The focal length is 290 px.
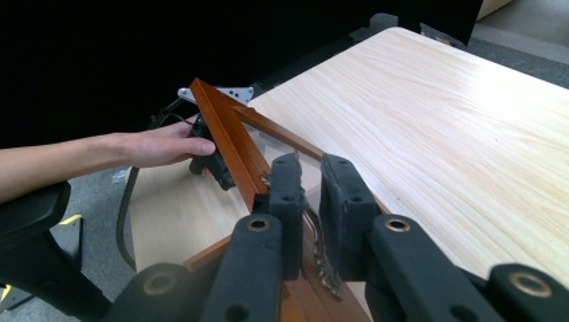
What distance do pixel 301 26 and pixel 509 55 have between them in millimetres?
1233

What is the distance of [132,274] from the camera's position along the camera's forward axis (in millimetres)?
1162

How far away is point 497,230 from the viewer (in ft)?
0.957

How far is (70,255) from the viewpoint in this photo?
4.202 feet

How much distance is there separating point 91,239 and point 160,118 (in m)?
1.255

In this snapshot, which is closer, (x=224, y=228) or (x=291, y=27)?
(x=224, y=228)

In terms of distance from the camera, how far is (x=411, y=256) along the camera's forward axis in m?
0.060

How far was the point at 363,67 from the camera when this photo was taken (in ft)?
1.742

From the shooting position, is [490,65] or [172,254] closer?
[172,254]

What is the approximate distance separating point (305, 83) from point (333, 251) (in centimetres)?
48.9

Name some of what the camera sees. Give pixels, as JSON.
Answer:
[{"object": "small metal clasp", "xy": [316, 242]}]

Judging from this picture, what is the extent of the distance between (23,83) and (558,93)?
42.60 inches

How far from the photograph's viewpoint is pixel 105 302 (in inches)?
20.91

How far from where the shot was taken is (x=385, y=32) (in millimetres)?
589

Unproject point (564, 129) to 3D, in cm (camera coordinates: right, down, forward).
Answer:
(33.5, -3.9, 34.5)

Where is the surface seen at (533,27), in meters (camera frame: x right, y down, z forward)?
(1.398, -0.751, 1.619)

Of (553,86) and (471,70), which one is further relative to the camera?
(471,70)

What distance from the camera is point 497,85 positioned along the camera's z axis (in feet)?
1.374
